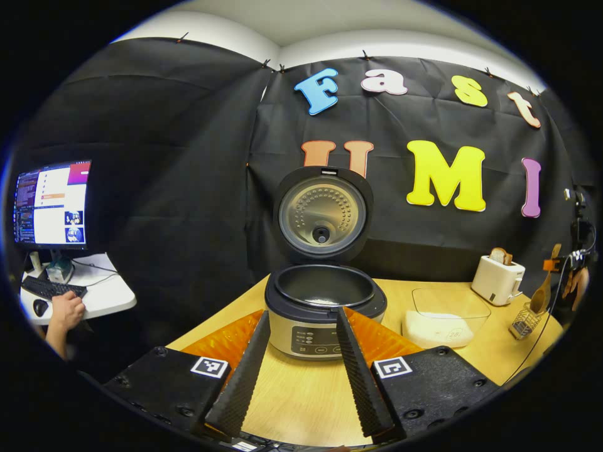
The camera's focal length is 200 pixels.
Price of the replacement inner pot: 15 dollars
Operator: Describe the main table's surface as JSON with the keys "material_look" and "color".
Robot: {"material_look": "wood", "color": "light brown"}
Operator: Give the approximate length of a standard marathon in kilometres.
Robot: About 42.2 kilometres
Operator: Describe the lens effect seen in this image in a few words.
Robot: Strong fisheye distortion with dark corners
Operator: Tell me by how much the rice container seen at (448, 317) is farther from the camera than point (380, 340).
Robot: 26.8 cm.
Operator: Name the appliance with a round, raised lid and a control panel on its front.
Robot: It is a rice cooker.
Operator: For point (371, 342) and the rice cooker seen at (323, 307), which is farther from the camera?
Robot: The rice cooker seen at (323, 307).
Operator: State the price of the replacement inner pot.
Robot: 15 dollars
